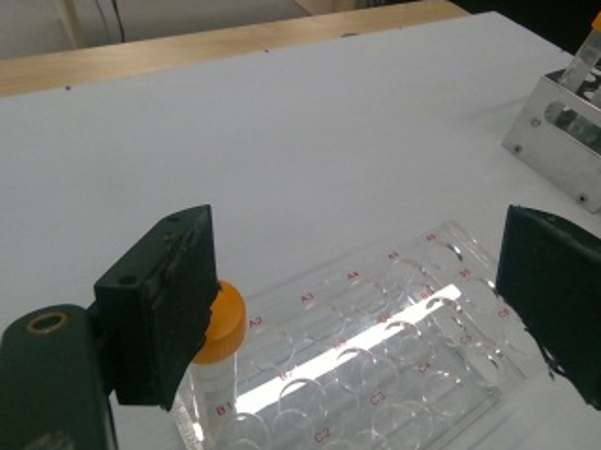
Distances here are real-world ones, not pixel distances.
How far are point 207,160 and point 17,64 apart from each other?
252 millimetres

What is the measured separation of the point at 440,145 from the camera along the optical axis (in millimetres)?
373

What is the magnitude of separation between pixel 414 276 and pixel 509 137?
258 millimetres

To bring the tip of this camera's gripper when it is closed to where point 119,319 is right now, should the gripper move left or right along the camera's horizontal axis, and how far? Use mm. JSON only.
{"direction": "left", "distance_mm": 43}

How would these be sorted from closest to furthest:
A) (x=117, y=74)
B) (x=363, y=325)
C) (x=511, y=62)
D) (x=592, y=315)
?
(x=592, y=315) < (x=363, y=325) < (x=117, y=74) < (x=511, y=62)

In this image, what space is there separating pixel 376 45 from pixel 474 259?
0.377 meters

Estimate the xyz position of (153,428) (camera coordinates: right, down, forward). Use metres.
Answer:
(-0.071, 0.098, 0.198)

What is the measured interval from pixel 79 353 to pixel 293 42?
0.518 m

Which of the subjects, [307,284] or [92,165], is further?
[92,165]

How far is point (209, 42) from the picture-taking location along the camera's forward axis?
0.487 metres

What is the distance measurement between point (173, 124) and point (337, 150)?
140 mm

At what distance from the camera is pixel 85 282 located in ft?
0.803

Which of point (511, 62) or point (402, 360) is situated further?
point (511, 62)

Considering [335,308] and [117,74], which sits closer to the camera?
[335,308]

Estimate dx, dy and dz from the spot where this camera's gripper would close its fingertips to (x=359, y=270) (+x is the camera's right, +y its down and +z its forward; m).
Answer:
(0.013, 0.019, 0.074)

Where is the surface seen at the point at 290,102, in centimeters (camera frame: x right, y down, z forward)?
(-1.0, -11.8, 39.1)

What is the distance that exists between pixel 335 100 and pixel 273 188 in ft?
0.464

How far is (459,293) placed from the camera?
18.3 cm

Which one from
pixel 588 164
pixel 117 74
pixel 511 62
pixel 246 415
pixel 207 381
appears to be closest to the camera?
pixel 207 381

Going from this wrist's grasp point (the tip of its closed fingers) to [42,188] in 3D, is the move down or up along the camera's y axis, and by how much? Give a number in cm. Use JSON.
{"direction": "up", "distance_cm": 2.7}

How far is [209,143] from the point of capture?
13.33 inches

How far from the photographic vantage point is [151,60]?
44.6 centimetres

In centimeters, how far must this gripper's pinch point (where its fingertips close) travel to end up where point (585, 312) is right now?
5.6

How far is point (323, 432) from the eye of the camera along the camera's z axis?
14.1 cm

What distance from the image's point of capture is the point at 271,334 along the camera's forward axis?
0.159 metres

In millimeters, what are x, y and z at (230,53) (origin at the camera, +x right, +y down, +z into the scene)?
(-81, -199, 475)

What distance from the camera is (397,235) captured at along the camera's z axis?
295 millimetres
